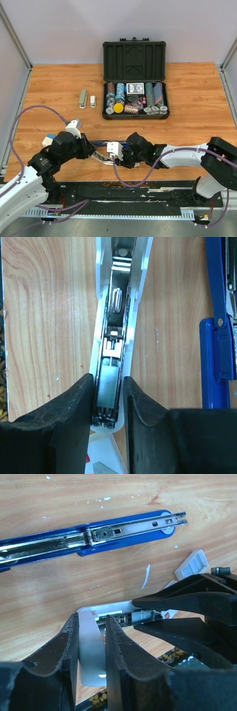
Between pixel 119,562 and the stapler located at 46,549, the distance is 10.2 centimeters.
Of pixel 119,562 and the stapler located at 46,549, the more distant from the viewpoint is pixel 119,562.
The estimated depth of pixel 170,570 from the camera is 32.9 centimeters.
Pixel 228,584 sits 21.9 centimeters from the camera.
